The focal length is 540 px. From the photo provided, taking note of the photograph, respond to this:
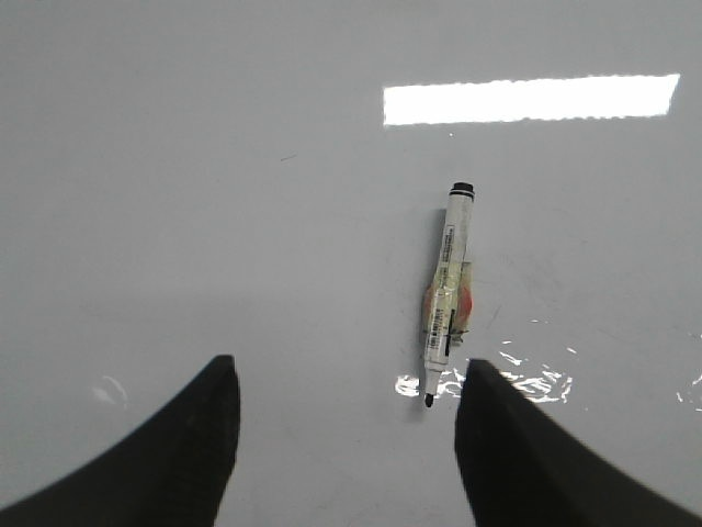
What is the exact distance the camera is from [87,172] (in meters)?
0.36

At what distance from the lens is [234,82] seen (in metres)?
0.38

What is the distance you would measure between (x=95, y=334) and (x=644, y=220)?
36.1 centimetres

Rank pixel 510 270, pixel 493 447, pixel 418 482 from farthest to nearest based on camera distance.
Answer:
1. pixel 510 270
2. pixel 418 482
3. pixel 493 447

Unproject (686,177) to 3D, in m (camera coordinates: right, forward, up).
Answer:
(0.223, 0.364, 0.043)

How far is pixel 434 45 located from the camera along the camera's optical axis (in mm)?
383

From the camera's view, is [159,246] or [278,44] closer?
[159,246]

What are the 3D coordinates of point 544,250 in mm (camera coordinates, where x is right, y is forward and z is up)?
(126, 355, -6)

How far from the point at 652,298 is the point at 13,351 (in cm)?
40.4

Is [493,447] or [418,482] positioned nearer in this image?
[493,447]

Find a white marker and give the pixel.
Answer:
[450,283]

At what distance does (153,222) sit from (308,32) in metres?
0.17

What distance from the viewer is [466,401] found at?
107 millimetres

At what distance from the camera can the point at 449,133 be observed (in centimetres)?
37.1

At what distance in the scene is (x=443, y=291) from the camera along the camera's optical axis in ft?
1.06

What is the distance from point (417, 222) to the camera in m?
0.36

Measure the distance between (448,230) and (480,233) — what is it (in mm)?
36

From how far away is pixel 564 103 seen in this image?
1.229 ft
